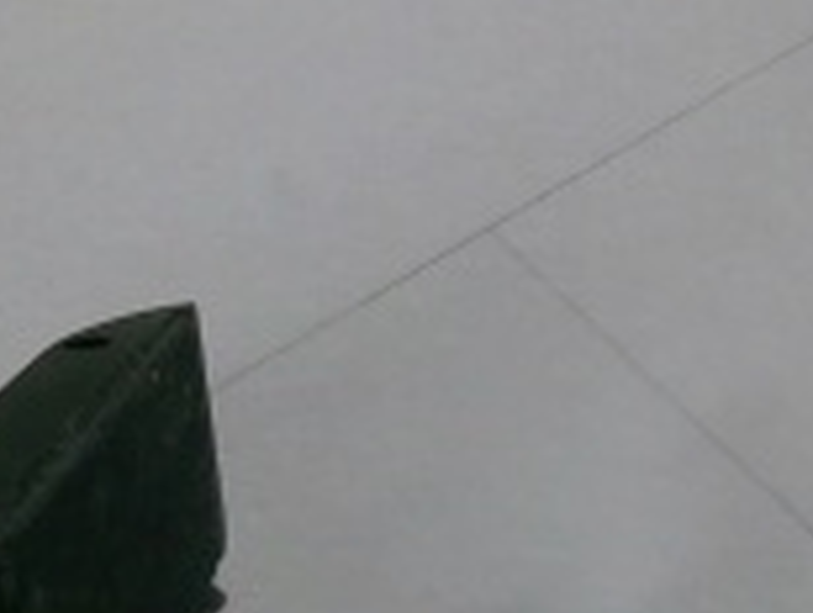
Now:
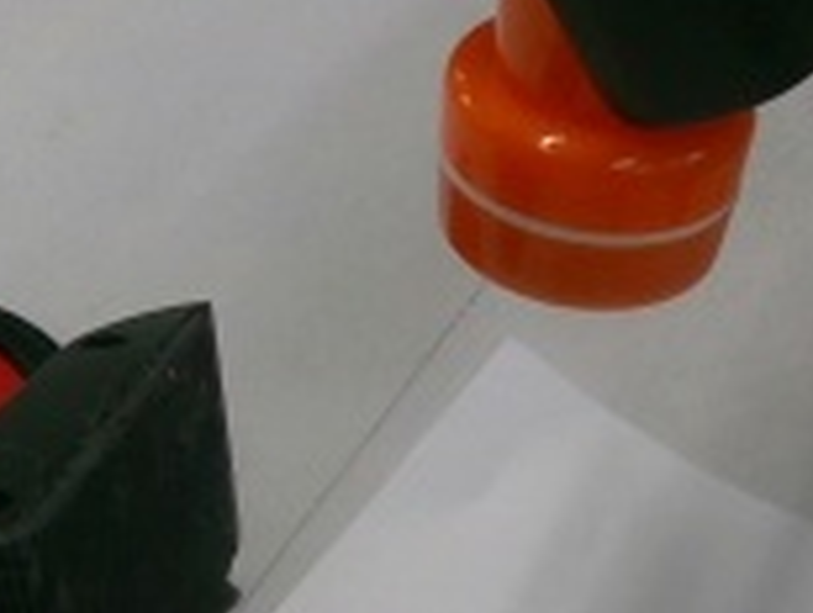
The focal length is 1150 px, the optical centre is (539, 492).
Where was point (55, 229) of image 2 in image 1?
out of view
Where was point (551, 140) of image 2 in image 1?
moved
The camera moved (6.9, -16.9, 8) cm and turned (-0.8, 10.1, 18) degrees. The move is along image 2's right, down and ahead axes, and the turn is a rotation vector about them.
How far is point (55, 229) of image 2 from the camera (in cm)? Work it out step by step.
In image 1: out of view, so can't triangulate
Estimated depth: about 19.8 cm
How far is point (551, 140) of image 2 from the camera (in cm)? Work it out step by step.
In image 1: it moved, so can't triangulate
Estimated depth: about 8.7 cm
